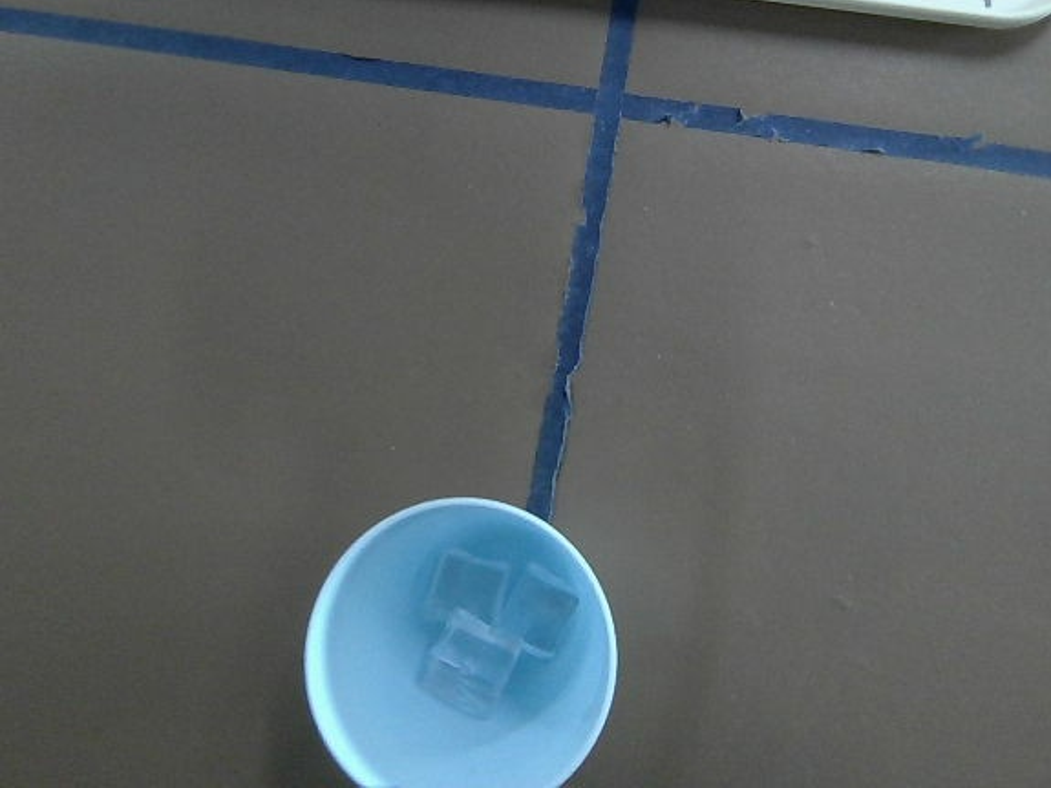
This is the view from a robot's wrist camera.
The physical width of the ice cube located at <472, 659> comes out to 1.0 inches.
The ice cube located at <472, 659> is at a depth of 11.0 inches.
